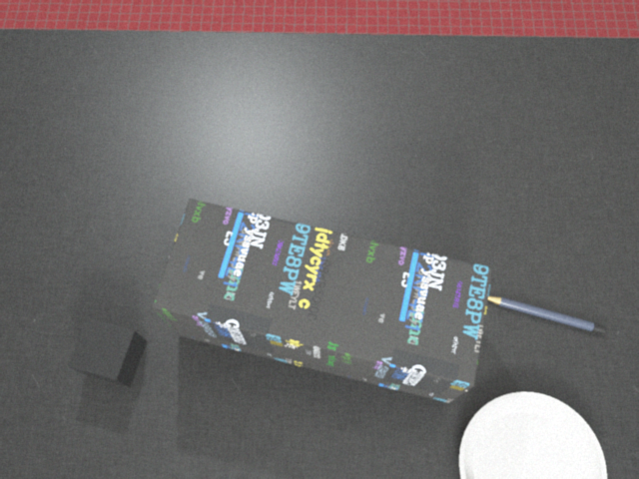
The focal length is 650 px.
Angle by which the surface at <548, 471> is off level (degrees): 0
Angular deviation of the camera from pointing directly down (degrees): 21
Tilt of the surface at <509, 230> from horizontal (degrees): 0
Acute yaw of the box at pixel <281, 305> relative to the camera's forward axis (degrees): 76
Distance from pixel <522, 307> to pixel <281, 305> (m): 0.228
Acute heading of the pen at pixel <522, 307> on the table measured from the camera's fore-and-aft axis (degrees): 73
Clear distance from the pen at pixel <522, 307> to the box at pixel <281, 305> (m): 0.014
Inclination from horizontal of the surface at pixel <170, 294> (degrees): 0
